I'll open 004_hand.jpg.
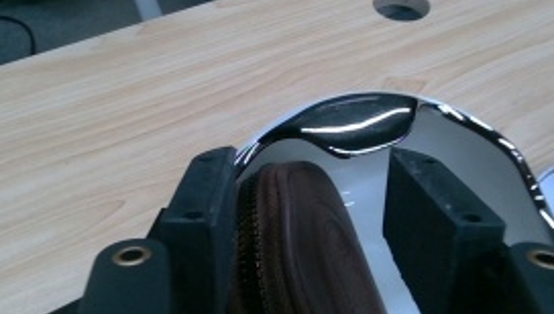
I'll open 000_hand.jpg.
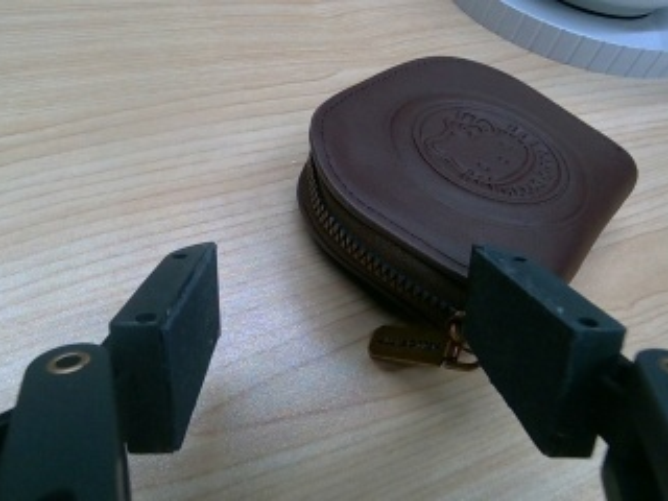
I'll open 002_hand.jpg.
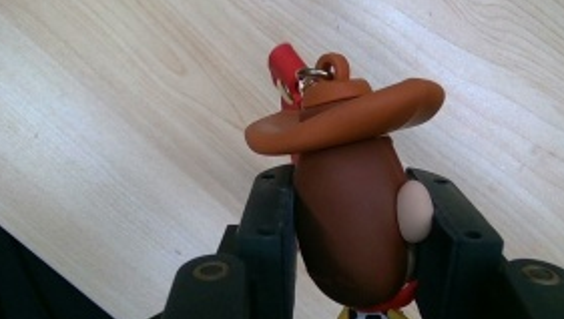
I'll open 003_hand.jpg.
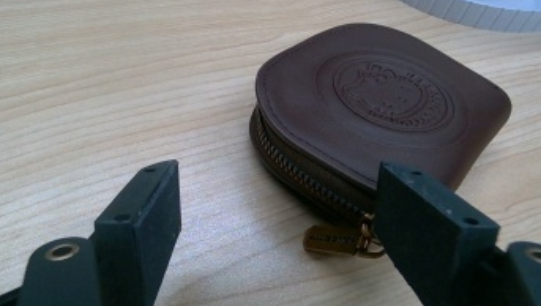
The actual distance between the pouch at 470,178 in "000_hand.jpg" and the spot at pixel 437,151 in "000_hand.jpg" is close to 13 mm.
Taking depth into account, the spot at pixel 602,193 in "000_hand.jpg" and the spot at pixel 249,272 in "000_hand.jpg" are 112 mm apart.
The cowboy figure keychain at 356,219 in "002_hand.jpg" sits 88 mm from the camera.
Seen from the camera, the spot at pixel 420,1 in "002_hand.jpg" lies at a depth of 259 mm.
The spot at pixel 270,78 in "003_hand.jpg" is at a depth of 142 mm.
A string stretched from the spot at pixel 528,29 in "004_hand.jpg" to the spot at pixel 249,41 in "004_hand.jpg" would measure 233 mm.
